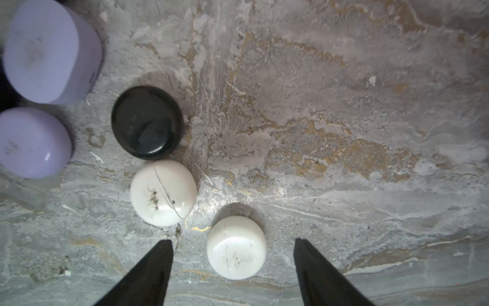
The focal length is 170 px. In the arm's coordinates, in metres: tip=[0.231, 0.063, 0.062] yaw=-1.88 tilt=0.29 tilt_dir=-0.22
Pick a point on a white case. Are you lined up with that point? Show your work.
White case: at (235, 247)
Going straight down, the gripper lands at: (237, 203)
Gap right in the image ≈ -0.001 m
Gap up in the image ≈ -0.026 m
Image right, in the arm's axes = (cos(yaw), sin(yaw)) = (cos(-1.88), sin(-1.88)) = (-0.304, -0.953)
Image up, in the arm's axes = (-sin(yaw), cos(yaw)) = (0.953, -0.304)
Move = gap right × image right + gap up × image up = -0.001 × (-0.304, -0.953) + (-0.026) × (0.953, -0.304) = (-0.024, 0.009) m
Target = tip + move = (0.231, 0.063) + (-0.024, 0.009) = (0.207, 0.072) m
Distance to move = √((-0.024)² + 0.009²) = 0.026 m
Lined up (within 0.02 m)? 0.026 ≥ 0.02, so no
